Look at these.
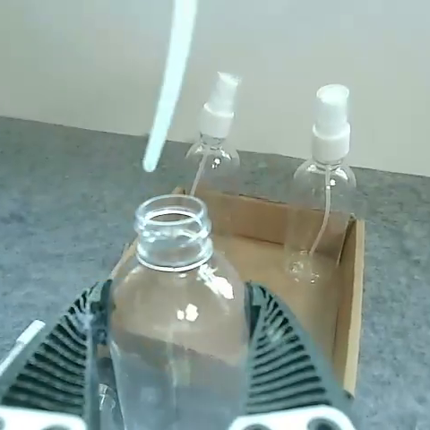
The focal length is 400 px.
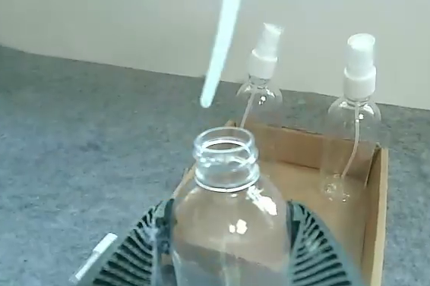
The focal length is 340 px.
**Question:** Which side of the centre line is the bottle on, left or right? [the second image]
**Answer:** Right

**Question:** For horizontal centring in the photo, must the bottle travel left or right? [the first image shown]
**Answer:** Left

